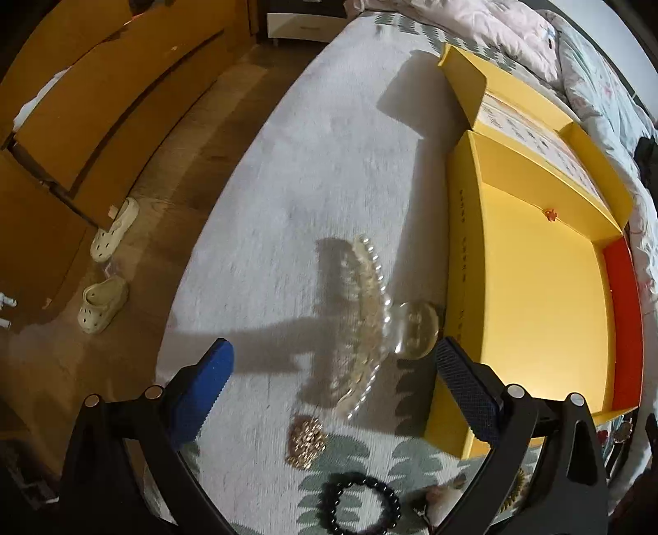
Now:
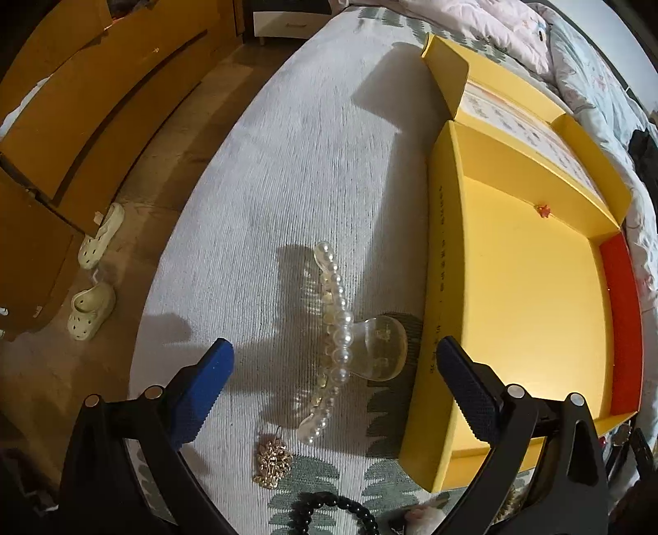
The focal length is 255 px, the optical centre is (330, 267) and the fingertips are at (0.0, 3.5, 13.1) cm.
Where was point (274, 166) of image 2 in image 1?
[308, 164]
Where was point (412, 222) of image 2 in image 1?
[436, 221]
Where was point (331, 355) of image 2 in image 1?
[373, 334]
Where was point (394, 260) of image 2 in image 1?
[422, 254]
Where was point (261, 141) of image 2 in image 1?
[294, 140]
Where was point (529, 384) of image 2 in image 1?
[533, 381]
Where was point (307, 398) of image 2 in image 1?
[344, 377]
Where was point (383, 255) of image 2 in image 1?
[413, 249]
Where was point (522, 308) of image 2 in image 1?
[534, 305]
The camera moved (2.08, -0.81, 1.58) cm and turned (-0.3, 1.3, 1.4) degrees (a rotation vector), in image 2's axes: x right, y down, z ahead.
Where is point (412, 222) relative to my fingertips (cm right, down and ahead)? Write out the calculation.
In image 1: (436, 221)
Lens distortion: too large to triangulate
Depth: about 18.1 cm
Right of the camera: about 6.1 cm
Down from the camera: about -3.4 cm
Offset = (right, down, depth) - fingertips = (6.1, -3.4, 18.1) - (0.0, 3.5, 13.1) = (6.1, -6.9, 5.0) cm
Is that point where the fingertips would close? no
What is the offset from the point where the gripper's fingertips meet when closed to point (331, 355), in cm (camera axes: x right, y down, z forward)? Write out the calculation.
In image 1: (373, 334)
Lens distortion: small
Without the rotation = (373, 334) rotated by (0.3, -1.3, -1.4) degrees = (369, 331)
Parallax in x = 369 - 331 = 38 px
Pixels from centre = 369 - 330 = 39 px
Depth = (focal length * move right - pixels from centre * move ahead) / parallax = (255 * 2.08 - 39 * 1.58) / 38 = (530.4 - 61.62) / 38 = 468.78 / 38 = 12.3 cm
Right of the camera: about 0.1 cm
Down from the camera: about 4.4 cm
Offset = (right, down, depth) - fingertips = (0.1, 4.4, 12.3) - (0.0, 3.5, 13.1) = (0.1, 0.9, -0.8) cm
Is that point where the fingertips would close? yes
